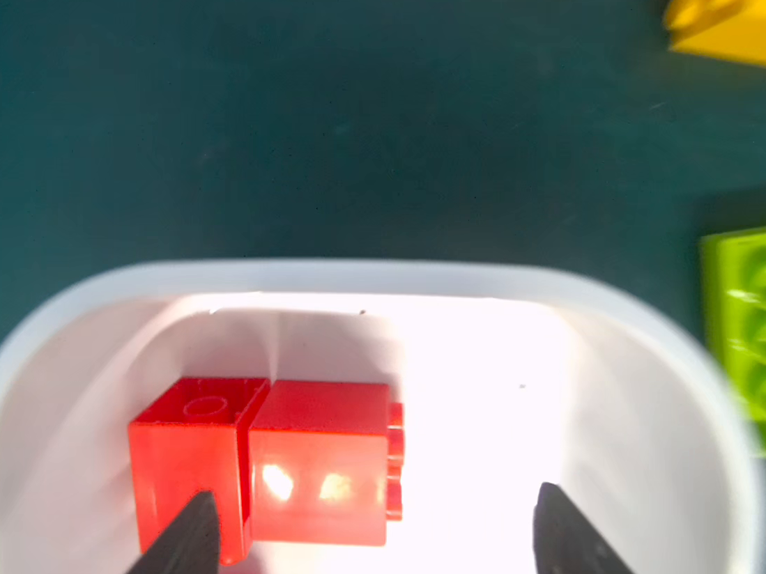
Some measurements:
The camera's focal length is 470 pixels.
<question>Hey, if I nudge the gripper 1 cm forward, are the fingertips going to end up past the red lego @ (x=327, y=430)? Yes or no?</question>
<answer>no</answer>
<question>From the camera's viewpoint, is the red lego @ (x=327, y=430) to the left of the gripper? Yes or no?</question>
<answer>yes</answer>
